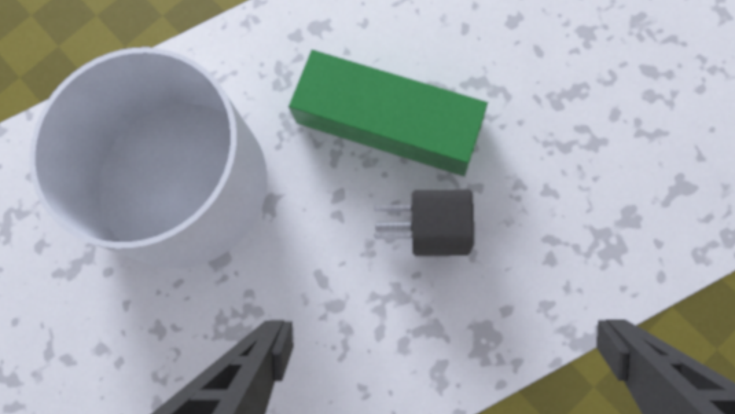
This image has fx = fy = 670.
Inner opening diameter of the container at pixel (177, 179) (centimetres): 8.2
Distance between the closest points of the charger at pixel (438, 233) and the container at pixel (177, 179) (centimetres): 5.6
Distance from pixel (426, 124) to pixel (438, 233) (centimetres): 5.3
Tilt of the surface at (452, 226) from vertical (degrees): 90
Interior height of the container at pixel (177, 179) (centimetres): 5.6
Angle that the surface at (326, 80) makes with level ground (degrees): 0
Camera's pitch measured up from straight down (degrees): 14
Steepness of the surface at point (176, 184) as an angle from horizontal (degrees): 0
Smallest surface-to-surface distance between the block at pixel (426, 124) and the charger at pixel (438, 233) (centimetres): 1.3
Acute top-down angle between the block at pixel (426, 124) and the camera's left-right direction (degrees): 20
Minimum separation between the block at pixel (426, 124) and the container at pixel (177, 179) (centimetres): 2.1
